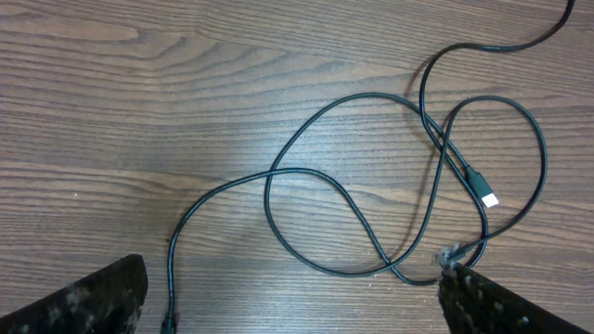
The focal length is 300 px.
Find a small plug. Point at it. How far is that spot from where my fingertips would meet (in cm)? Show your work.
Where the fingertips would meet: at (295, 274), depth ≈ 9.5 cm
Small plug: at (479, 185), depth ≈ 30.4 cm
Ahead = object depth - fingertip depth = 30.4 - 9.5 = 20.9 cm
Right of the fingertips ≈ 18.5 cm
Down from the fingertips ≈ -1.6 cm
Straight-line distance = sqrt(ahead^2 + right^2 + down^2) = sqrt(20.9^2 + 18.5^2 + (-1.6)^2) = 28.0 cm
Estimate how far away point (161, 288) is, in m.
0.255
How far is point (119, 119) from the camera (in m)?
0.254
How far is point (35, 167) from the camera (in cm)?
24.1
